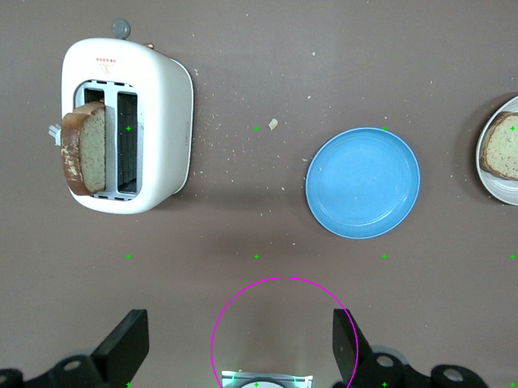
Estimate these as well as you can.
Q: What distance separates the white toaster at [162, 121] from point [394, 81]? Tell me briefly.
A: Best guess: 0.383 m.
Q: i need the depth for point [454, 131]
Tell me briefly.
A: Looks like 0.541 m.
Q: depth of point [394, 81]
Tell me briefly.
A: 0.523 m, roughly.
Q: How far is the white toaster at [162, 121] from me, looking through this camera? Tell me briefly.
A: It's roughly 0.402 m from the lens.
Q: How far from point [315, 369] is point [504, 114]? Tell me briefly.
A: Best guess: 0.603 m.
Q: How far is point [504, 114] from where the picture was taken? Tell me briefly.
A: Roughly 0.511 m.
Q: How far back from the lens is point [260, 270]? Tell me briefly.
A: I'd estimate 0.614 m.
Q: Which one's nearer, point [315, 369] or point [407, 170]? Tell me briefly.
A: That would be point [407, 170].
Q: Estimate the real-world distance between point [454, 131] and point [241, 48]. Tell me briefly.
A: ~0.393 m
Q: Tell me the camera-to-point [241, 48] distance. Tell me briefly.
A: Around 0.515 m.
